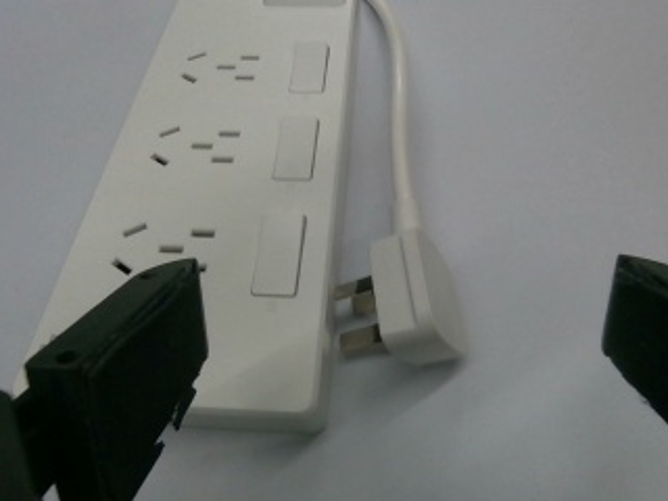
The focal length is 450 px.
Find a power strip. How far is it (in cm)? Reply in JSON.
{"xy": [222, 182], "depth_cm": 15.9}
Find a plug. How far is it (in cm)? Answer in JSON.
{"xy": [408, 293], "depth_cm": 12.7}
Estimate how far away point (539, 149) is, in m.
0.196
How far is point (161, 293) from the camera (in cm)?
7.7
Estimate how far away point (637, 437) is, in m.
0.138
